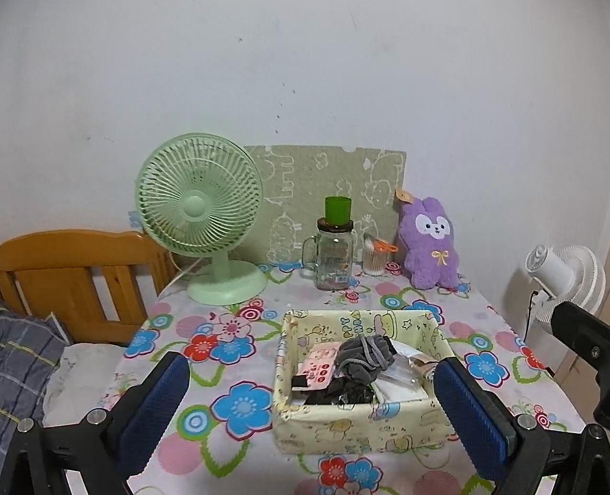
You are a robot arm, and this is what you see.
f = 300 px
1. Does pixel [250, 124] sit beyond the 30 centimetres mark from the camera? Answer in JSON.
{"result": true}
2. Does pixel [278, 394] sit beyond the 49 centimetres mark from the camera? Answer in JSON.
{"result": false}
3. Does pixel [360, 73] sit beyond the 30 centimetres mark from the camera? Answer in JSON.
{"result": true}
